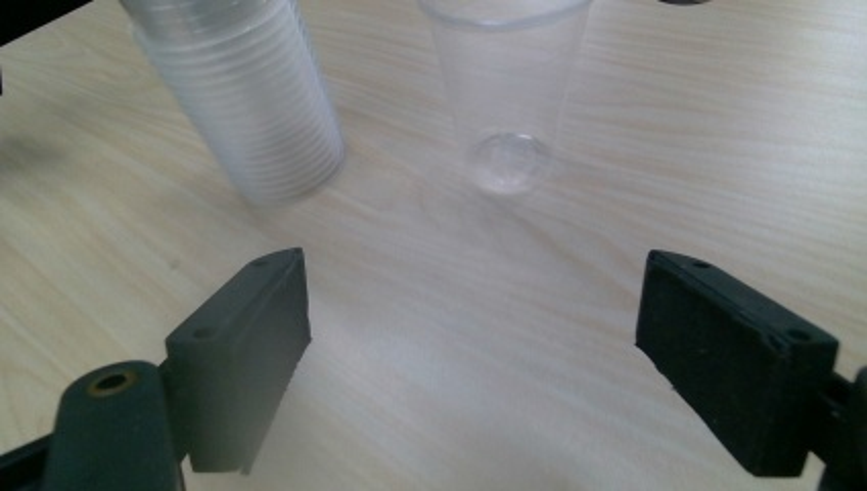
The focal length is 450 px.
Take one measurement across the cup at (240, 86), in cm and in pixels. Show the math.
Real size ≈ 6.4 cm
Edges: (183, 108), (313, 60)
Apparent size = √((313 − 183)² + (108 − 60)²) = 139 px
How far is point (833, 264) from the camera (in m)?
0.179
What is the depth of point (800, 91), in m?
0.244
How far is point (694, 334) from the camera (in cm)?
8.2
